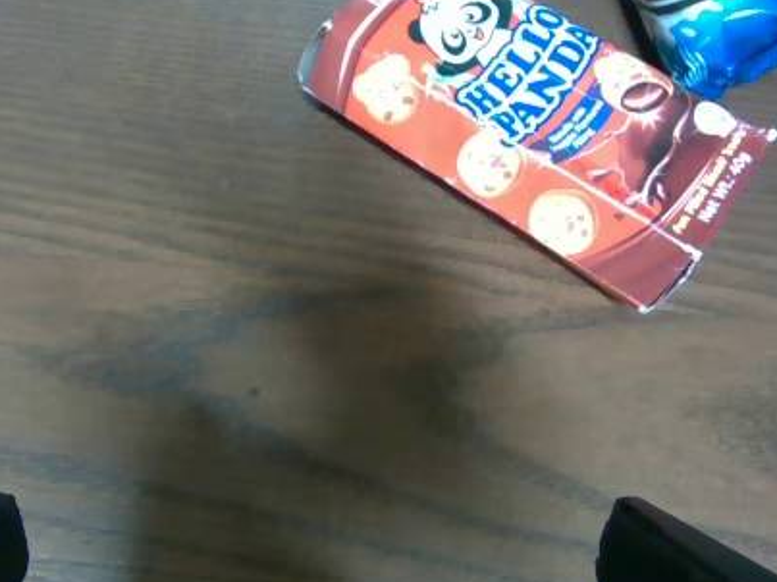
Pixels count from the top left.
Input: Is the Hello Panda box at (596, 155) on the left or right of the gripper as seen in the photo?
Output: right
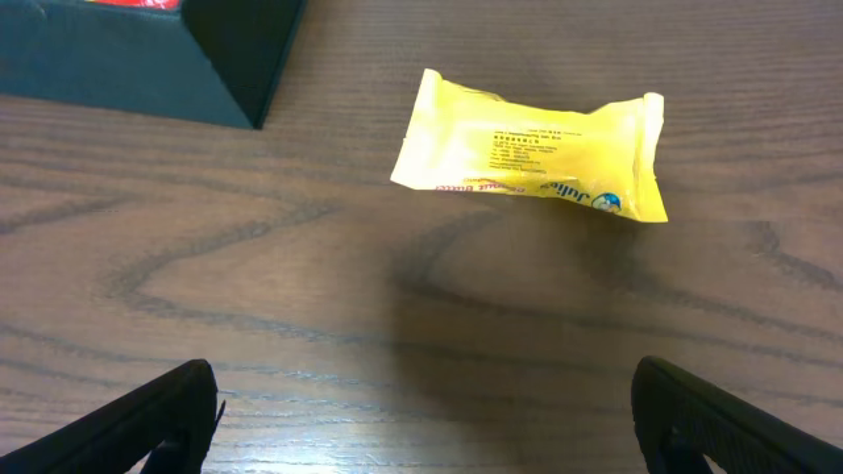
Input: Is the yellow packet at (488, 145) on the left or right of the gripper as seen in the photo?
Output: right
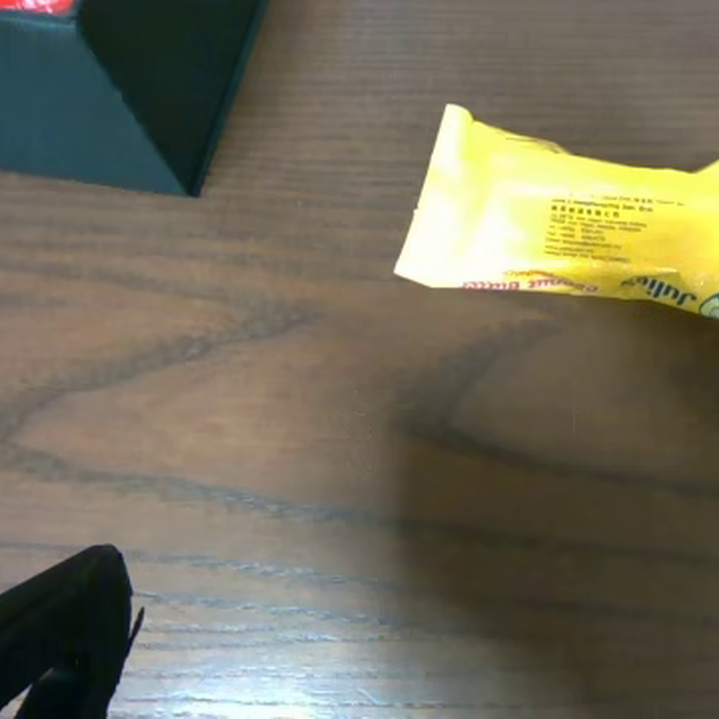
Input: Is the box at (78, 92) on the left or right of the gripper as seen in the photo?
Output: left
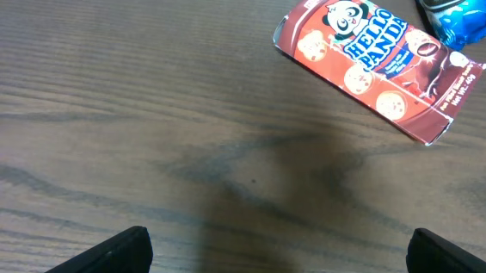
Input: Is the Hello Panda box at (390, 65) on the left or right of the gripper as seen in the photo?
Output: right
